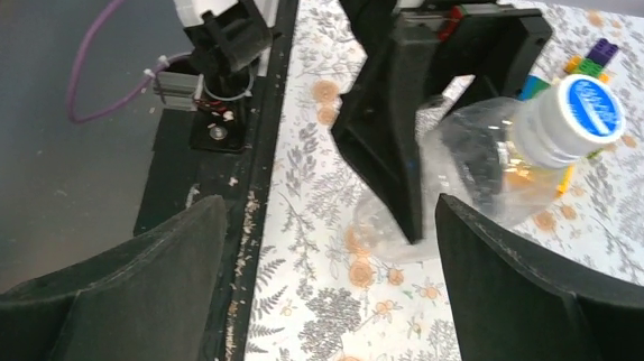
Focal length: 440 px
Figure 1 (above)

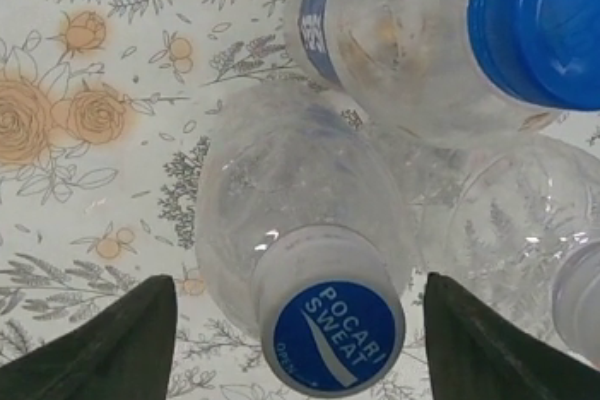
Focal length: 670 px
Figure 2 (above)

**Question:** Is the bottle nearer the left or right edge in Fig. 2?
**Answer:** right

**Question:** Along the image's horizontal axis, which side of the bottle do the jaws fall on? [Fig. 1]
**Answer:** left

